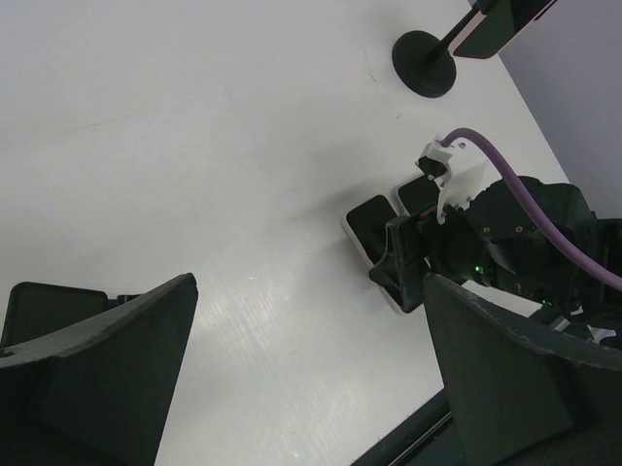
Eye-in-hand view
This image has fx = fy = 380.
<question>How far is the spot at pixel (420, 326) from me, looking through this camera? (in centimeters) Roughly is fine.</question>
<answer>Approximately 48 cm.</answer>
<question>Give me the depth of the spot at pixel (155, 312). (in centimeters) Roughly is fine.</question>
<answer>11 cm, roughly.</answer>
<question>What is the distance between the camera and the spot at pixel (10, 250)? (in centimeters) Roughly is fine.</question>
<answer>Estimated at 34 cm.</answer>
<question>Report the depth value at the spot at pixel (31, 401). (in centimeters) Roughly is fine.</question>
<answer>Maybe 6 cm.</answer>
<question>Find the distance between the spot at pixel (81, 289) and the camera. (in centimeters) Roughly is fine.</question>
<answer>Looks like 26 cm.</answer>
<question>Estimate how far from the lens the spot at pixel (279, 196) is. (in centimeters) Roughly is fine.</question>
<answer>I'd estimate 45 cm.</answer>
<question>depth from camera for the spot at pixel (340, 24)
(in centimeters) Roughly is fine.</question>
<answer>Maybe 56 cm.</answer>
